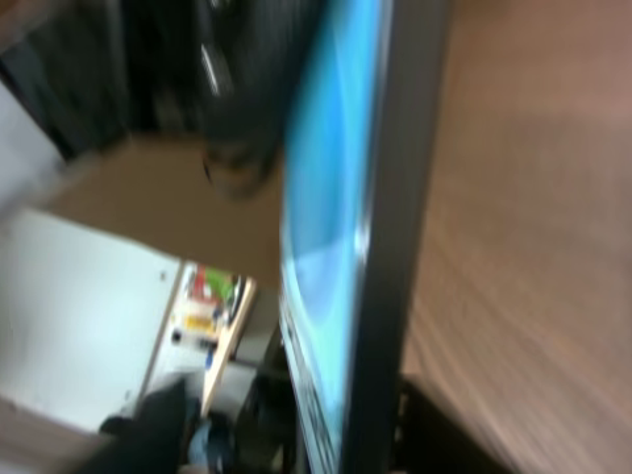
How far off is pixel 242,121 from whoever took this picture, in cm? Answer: Roughly 10.9 cm.
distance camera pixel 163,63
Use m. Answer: It's about 0.132 m away.
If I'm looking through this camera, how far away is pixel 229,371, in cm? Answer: Roughly 226.3 cm from the viewpoint.
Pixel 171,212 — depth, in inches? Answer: Close to 29.8 in.
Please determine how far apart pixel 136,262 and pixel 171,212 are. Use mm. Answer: It's about 1541 mm.
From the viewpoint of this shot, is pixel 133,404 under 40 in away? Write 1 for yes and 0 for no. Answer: 0
